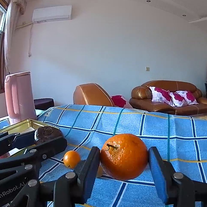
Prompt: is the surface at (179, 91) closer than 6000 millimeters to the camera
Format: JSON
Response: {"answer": true}

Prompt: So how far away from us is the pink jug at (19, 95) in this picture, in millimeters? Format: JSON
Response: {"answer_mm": 450}

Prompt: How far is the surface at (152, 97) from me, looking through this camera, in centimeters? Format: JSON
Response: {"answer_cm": 240.0}

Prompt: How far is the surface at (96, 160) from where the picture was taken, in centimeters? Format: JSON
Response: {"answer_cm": 9.9}

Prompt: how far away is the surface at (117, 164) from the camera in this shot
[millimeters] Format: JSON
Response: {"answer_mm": 100}

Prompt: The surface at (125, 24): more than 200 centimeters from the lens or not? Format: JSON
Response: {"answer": true}

